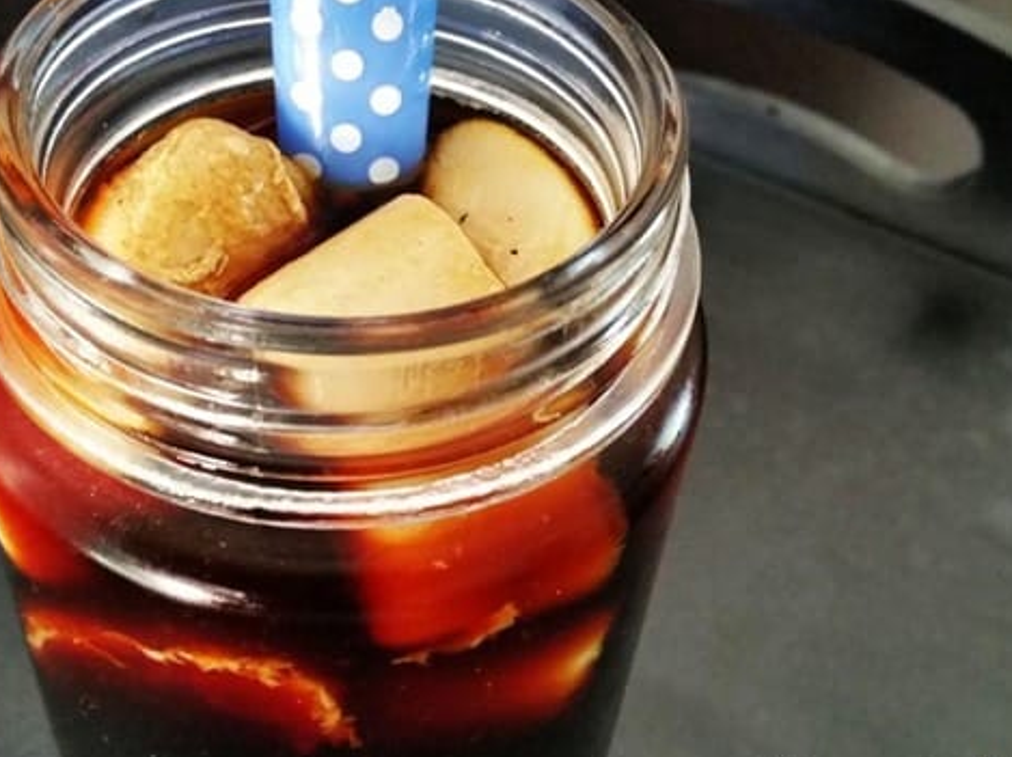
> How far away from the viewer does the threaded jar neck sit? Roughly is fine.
0.22 m
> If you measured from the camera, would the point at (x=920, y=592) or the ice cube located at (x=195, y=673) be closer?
The ice cube located at (x=195, y=673)
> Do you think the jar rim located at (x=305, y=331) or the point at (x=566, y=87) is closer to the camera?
The jar rim located at (x=305, y=331)
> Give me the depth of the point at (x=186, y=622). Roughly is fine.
0.24 m
